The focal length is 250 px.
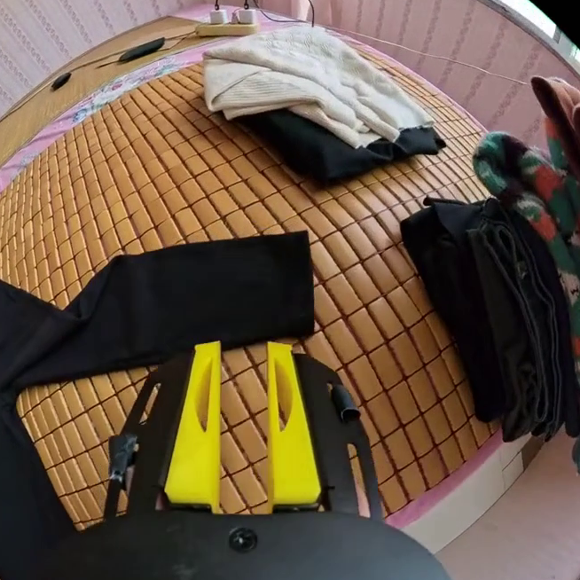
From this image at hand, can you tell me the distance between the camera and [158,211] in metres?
0.265

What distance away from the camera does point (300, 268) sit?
24.5cm

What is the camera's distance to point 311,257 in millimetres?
251

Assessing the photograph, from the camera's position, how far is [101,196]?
0.904 feet

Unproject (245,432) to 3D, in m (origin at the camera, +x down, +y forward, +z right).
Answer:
(0.125, 0.194, -0.037)

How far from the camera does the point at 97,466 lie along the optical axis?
164mm

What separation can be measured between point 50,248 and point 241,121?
32.4 centimetres

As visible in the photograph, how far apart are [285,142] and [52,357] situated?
0.368 metres

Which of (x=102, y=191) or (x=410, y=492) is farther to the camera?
(x=102, y=191)

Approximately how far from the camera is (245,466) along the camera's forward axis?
0.183m

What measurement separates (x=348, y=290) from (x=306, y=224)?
81 millimetres

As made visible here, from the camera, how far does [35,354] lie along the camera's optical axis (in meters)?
0.191

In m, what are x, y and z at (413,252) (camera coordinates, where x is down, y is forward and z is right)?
(-0.043, 0.251, 0.129)

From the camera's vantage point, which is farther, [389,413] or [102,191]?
[102,191]

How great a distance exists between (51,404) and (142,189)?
294 mm

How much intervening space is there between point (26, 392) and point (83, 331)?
0.454ft

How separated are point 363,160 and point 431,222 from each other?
3.92 inches

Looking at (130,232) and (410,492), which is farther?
(130,232)

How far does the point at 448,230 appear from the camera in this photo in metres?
0.229

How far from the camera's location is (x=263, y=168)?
0.289m

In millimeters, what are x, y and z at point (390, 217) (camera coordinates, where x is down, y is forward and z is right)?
(-84, 274, 114)
